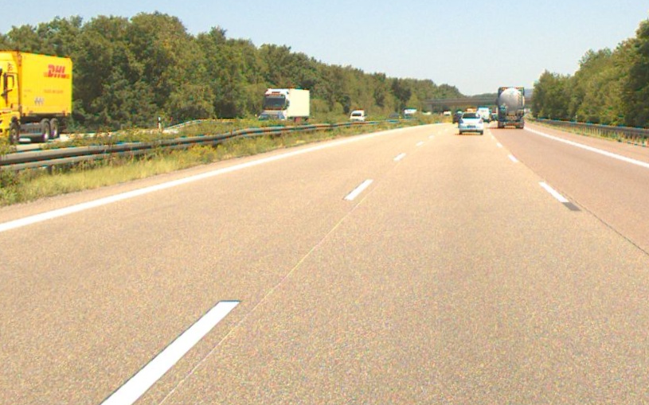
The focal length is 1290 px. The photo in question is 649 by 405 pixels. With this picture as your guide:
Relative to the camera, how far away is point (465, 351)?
8.35 metres

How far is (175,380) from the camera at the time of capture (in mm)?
7666

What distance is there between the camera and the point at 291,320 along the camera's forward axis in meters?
9.64

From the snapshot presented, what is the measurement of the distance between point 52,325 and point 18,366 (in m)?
1.54

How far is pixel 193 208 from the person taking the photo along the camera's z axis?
67.1 ft

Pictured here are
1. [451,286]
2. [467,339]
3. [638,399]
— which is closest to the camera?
[638,399]

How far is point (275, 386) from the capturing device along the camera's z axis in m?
7.35

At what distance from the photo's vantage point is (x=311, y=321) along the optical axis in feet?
31.1

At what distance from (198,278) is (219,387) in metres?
4.60

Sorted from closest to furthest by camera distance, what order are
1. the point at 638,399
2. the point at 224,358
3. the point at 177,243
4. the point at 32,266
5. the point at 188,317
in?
1. the point at 638,399
2. the point at 224,358
3. the point at 188,317
4. the point at 32,266
5. the point at 177,243

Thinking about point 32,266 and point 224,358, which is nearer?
point 224,358

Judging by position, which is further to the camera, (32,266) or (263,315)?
(32,266)

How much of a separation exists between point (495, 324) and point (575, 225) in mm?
8434

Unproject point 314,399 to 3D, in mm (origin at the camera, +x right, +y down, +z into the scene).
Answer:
(-43, 992, 6936)

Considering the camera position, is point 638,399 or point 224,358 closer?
point 638,399

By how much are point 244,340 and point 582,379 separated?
2379 mm

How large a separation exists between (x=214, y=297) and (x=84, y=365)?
110 inches

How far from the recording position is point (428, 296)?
1085 centimetres

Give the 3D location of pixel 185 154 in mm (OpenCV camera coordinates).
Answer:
(-3813, -1276, 36390)

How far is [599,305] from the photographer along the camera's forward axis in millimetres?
10257

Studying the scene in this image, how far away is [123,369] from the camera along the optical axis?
7.89 m

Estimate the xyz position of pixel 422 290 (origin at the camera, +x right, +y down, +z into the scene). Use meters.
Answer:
(0.85, 0.72, 11.23)

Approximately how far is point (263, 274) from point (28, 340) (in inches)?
146
